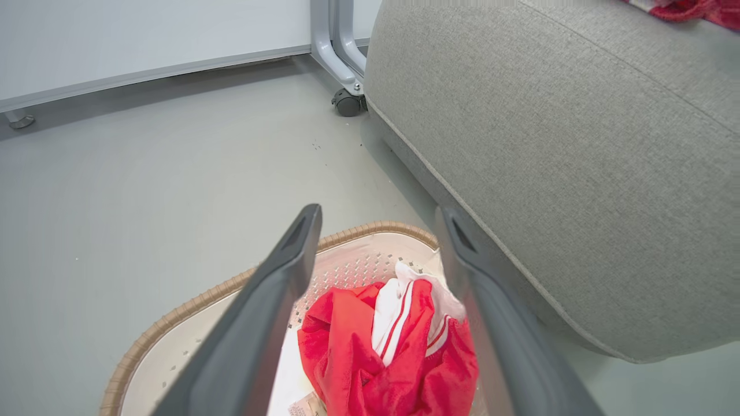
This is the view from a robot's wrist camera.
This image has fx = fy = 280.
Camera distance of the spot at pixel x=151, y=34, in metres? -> Close to 0.481 metres.
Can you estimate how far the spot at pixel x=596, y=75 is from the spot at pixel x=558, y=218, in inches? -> Approximately 5.1 inches.
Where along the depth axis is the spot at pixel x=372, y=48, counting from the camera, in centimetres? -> It's roughly 44.5 centimetres from the lens.
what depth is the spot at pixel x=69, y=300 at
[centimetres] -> Looks like 33.4 centimetres.
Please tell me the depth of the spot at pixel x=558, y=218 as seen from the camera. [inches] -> Its depth is about 10.5 inches.
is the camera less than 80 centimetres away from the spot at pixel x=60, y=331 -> yes
